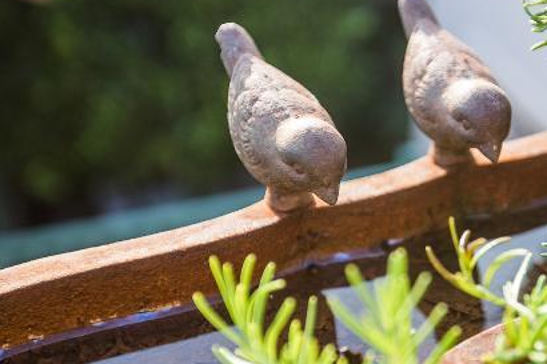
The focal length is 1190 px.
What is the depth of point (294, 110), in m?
0.479
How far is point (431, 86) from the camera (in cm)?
51.6
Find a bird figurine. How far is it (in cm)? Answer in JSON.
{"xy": [279, 128], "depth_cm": 47.5}
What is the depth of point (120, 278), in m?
0.473
